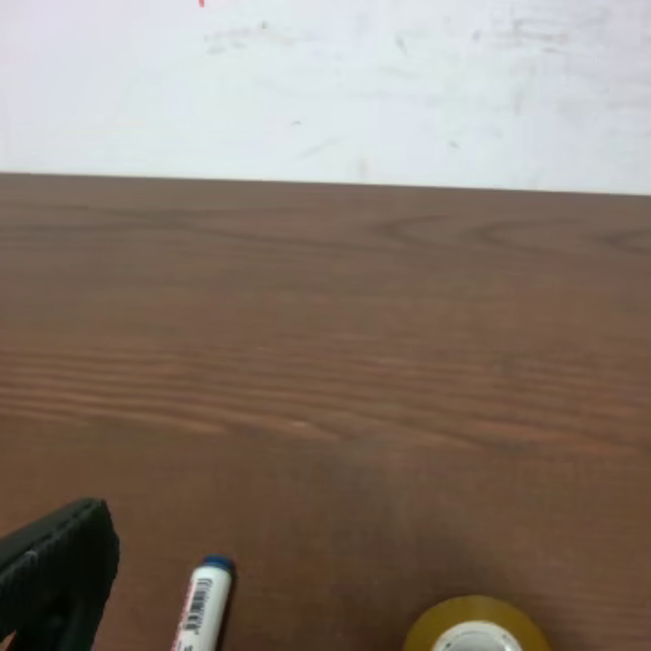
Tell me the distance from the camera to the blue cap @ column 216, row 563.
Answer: 238 millimeters
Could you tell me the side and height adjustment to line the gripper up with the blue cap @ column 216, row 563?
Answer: Left 67 millimeters / down 119 millimeters
